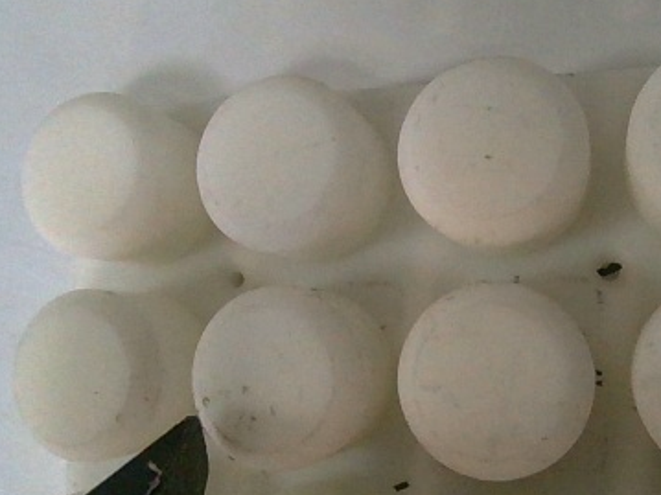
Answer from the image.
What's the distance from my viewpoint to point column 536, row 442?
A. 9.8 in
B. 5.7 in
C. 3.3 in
C
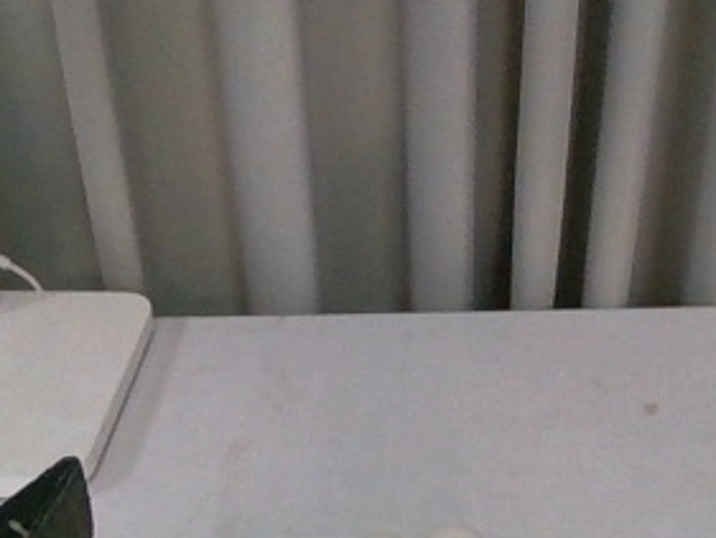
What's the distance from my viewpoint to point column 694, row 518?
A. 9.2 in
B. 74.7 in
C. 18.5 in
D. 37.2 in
C
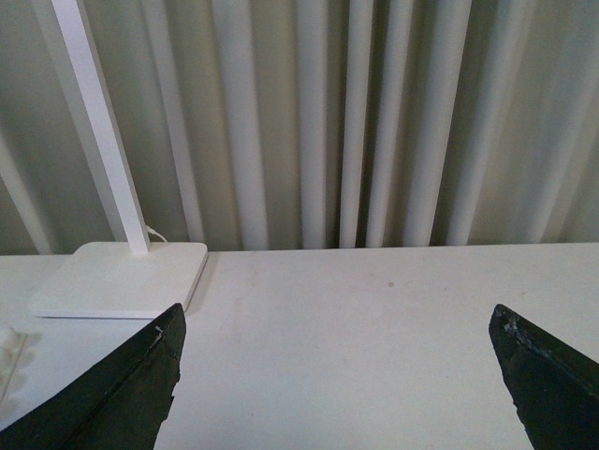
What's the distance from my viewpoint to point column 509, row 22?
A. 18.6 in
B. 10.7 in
A
